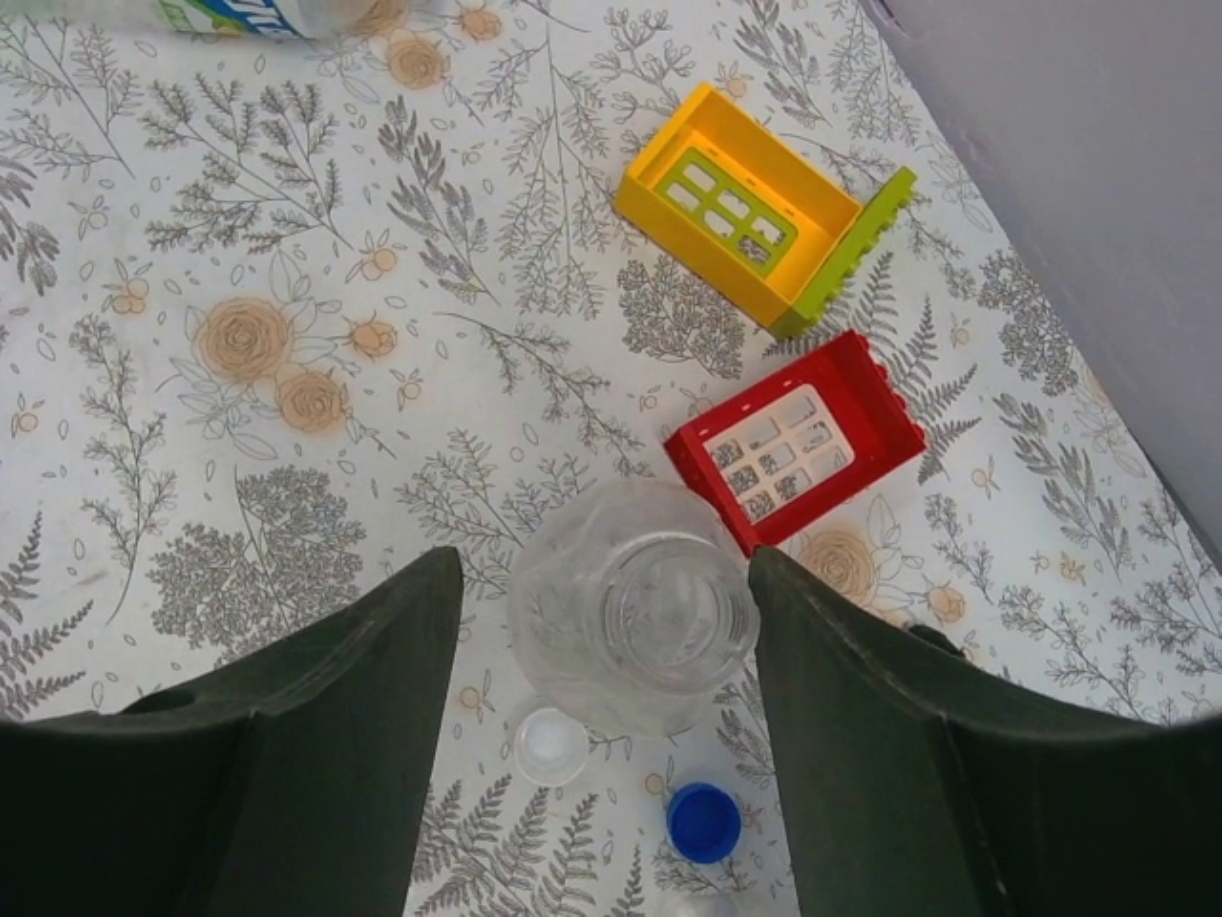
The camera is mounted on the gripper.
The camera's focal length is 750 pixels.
Assuming grippers parked at each side edge of the image and the closer one picks things up, will the right gripper pick up the red box at pixel (842, 430)?
yes

Suppose the image is cut in two down the middle and only the right piece is saved. Is the part of the red box at pixel (842, 430) in the saved piece?
yes

